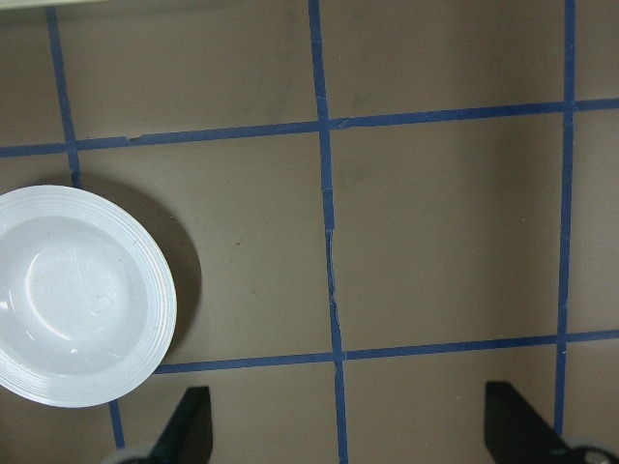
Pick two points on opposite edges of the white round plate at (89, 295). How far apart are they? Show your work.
Actual size ≈ 21.4 cm
Edge pixels: (88, 192), (88, 405)
Size in the image = 405 − 192 = 213 px
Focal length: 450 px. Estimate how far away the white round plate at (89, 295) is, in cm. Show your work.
Depth = focal length × actual size / size in the image = 450 × 21.4 / 213 = 45.2 cm
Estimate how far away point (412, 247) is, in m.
0.458
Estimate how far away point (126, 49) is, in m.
0.422
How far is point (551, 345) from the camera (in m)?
0.479
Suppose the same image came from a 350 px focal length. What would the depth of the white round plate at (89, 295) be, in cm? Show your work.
Depth = focal length × actual size / size in the image = 350 × 21.4 / 213 = 35.2 cm
